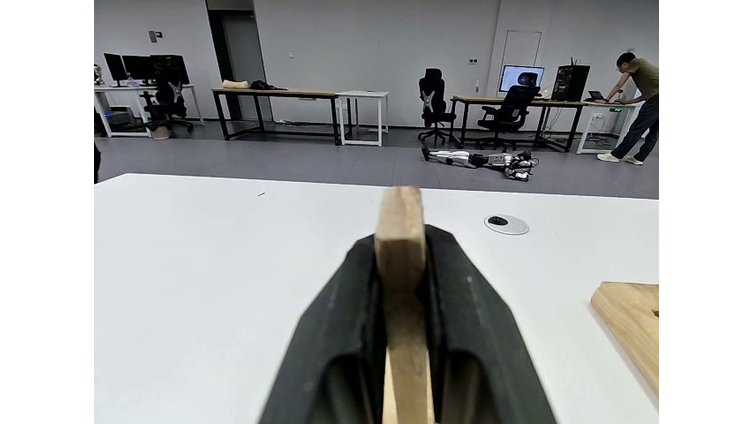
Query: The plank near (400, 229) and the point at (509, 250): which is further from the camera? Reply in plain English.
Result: The point at (509, 250) sits farther back.
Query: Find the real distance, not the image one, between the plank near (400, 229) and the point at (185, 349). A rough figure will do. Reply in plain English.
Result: 23 centimetres or so.
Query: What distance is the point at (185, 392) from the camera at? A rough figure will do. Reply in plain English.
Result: Its depth is about 18 centimetres.
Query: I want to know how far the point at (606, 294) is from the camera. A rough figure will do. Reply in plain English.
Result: The point at (606, 294) sits about 24 centimetres away.
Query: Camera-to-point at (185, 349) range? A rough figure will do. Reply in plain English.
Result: It's 20 centimetres away.
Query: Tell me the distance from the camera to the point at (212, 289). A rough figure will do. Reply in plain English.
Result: Maybe 26 centimetres.
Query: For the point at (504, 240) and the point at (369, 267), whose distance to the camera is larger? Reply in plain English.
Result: I think the point at (504, 240).
